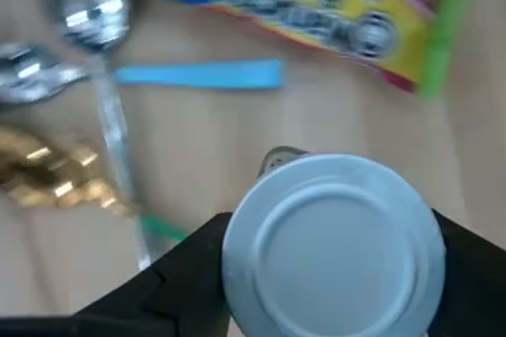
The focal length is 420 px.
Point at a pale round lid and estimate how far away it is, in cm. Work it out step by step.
Pixel: (331, 259)
Edge pixels: (225, 241), (427, 286)
Apparent size = sqrt((427 - 225)**2 + (286 - 241)**2) = 207 px
True size ~ 4.0 cm
Distance from the camera = focal length * true size / apparent size = 420 * 4.0 / 207 = 8.1 cm
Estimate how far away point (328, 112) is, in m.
0.230
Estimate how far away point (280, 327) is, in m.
0.080
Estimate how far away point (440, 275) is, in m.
0.083
